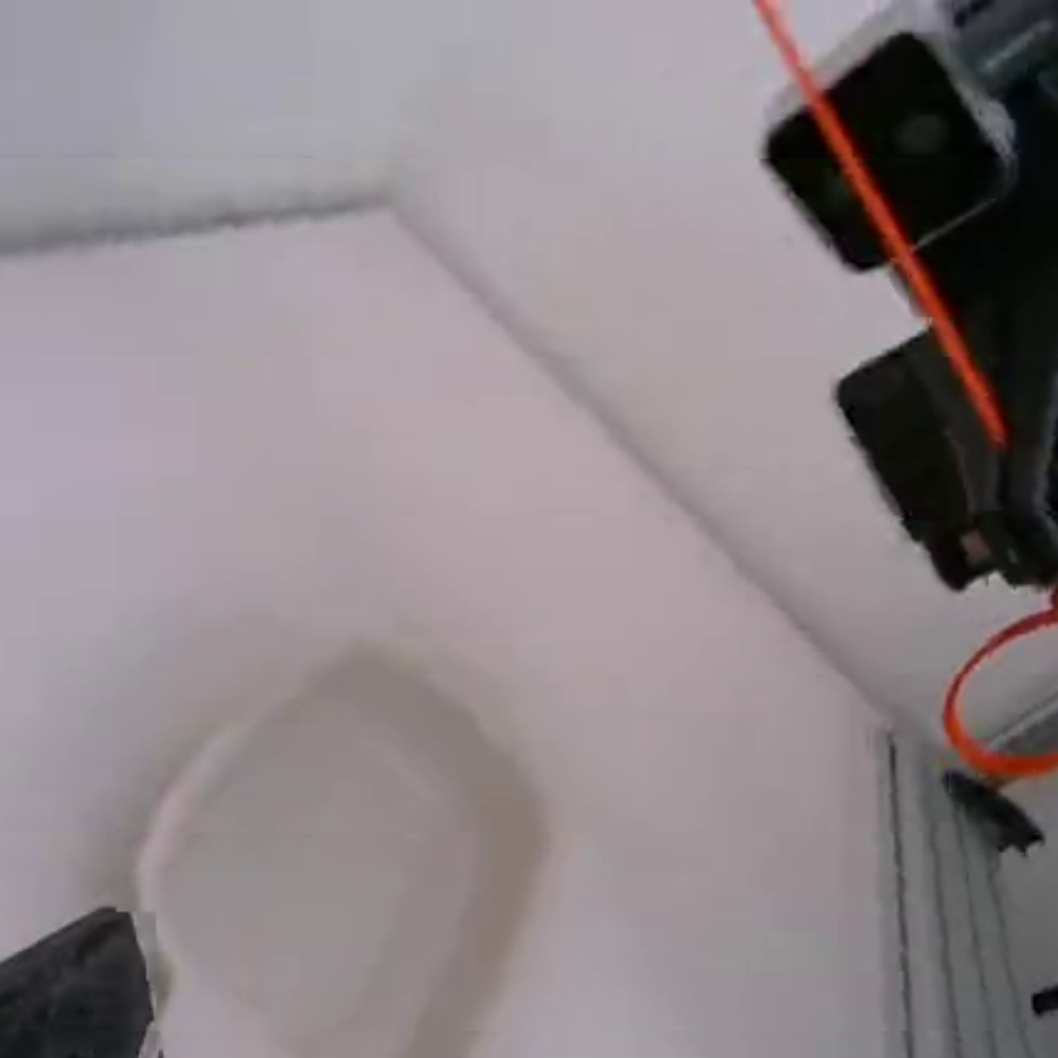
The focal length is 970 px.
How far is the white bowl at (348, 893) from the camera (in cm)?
35.4
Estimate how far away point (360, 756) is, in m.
0.43
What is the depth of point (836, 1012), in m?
0.59
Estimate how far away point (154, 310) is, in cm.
53.9
